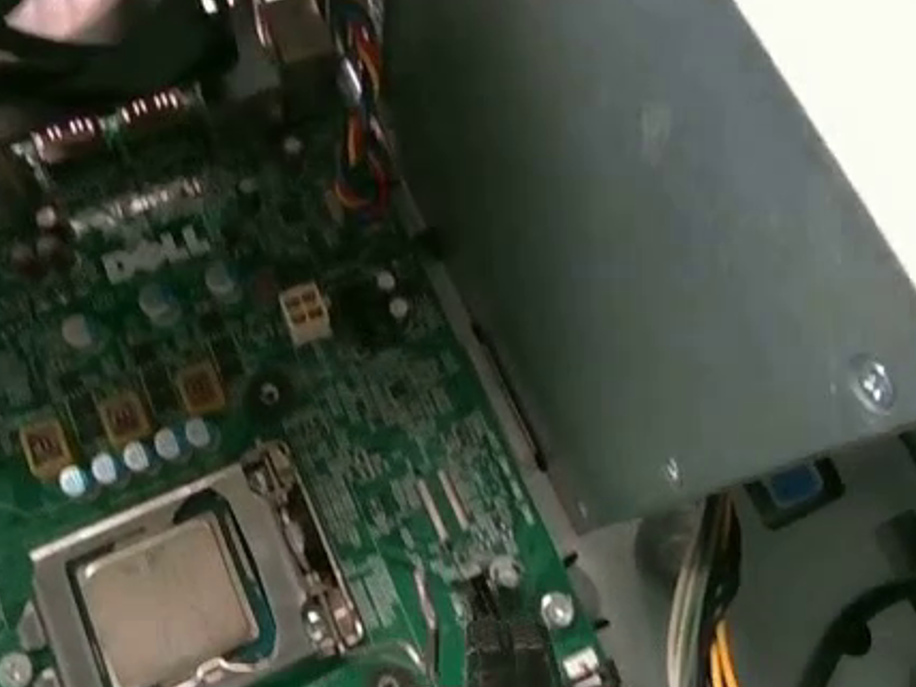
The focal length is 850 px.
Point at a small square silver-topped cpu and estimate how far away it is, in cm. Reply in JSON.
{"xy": [168, 602], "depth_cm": 18.7}
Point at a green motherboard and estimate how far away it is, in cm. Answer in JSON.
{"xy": [187, 311], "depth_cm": 21.4}
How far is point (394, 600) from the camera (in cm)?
19.9
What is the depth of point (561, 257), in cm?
16.1
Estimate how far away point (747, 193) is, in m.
0.10
